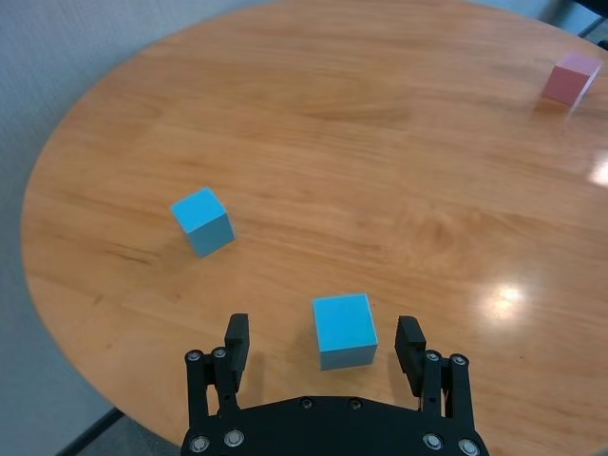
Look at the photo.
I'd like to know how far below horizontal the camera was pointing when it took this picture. 51°.
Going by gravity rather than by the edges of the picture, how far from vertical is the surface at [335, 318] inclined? 89°.
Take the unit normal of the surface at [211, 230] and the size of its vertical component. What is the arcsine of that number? 1°.
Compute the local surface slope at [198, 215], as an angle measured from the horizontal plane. 1°.
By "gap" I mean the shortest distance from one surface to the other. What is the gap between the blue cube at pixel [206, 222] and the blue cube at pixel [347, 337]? 8.8 cm.
